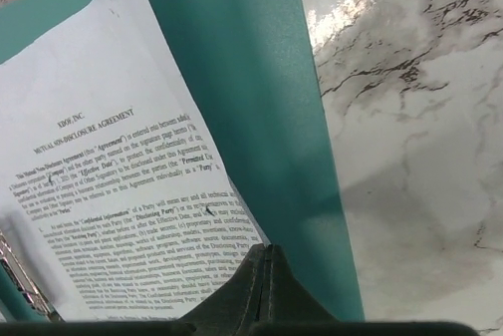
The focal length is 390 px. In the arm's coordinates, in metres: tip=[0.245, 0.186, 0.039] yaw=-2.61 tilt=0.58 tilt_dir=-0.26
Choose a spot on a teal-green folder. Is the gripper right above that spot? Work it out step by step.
Teal-green folder: at (231, 18)
Spot straight below the gripper: (294, 225)
Offset right in the picture ≈ -0.023 m
Offset up in the picture ≈ 0.082 m
Picture right, in the arm's axes = (cos(yaw), sin(yaw)) = (cos(-2.61), sin(-2.61)) = (-0.862, -0.507)
Picture up, in the arm's axes = (-sin(yaw), cos(yaw)) = (0.507, -0.862)
Move = offset right · picture right + offset up · picture up = -0.023 · (-0.862, -0.507) + 0.082 · (0.507, -0.862) = (0.061, -0.059) m
Goal = tip + move = (0.245, 0.186) + (0.061, -0.059) = (0.306, 0.127) m
Length of the move = √(0.061² + (-0.059)²) = 0.085 m
Lined up (within 0.02 m)? 0.085 ≥ 0.02, so no
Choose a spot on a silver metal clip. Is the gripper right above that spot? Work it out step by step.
Silver metal clip: at (7, 259)
Spot straight below the gripper: (294, 225)
Offset right in the picture ≈ -0.189 m
Offset up in the picture ≈ -0.057 m
Picture right, in the arm's axes = (cos(yaw), sin(yaw)) = (cos(-2.61), sin(-2.61)) = (-0.862, -0.507)
Picture up, in the arm's axes = (-sin(yaw), cos(yaw)) = (0.507, -0.862)
Move = offset right · picture right + offset up · picture up = -0.189 · (-0.862, -0.507) + (-0.057) · (0.507, -0.862) = (0.134, 0.145) m
Goal = tip + move = (0.245, 0.186) + (0.134, 0.145) = (0.379, 0.331) m
Length of the move = √(0.134² + 0.145²) = 0.197 m
Lined up (within 0.02 m)? 0.197 ≥ 0.02, so no
